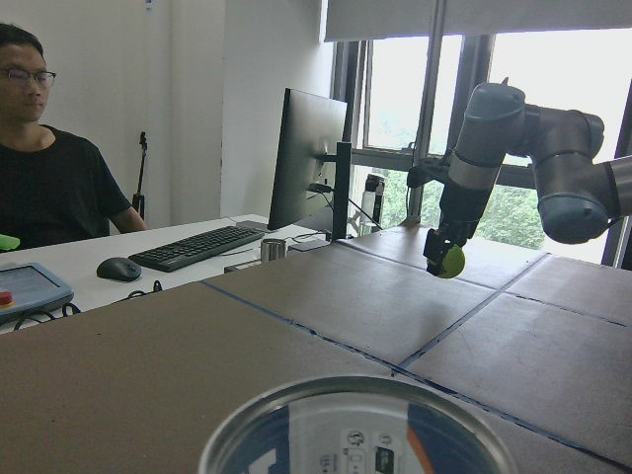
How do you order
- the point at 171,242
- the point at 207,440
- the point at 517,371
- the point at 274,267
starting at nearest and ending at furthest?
the point at 207,440 < the point at 517,371 < the point at 274,267 < the point at 171,242

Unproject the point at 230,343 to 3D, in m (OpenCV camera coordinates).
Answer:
(-0.112, 0.135, 0.598)

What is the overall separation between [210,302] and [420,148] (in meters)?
0.831

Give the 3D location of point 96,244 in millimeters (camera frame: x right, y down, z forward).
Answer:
(-624, 13, 1302)

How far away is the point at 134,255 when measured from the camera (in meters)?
1.187

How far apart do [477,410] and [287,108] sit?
28.05 inches

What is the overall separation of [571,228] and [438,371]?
260mm

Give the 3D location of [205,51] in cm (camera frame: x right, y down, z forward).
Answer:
(-55.7, -94.7, 231.3)

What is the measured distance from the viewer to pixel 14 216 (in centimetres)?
129.2

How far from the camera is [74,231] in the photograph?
1409 millimetres

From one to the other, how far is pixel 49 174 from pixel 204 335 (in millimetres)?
1014

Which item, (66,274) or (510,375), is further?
(66,274)

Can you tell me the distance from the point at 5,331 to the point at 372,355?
0.614 m

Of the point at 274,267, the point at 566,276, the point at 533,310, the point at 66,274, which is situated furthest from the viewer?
the point at 66,274

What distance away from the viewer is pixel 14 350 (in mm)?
543

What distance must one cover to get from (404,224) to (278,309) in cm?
74.4

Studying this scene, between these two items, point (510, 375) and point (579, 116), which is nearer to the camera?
point (510, 375)

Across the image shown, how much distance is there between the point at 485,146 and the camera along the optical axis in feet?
2.208

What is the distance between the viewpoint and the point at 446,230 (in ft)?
2.552

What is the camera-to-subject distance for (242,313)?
2.259ft

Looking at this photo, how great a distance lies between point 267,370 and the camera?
54.1cm

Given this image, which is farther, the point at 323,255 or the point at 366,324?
the point at 323,255

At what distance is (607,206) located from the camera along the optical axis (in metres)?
0.605
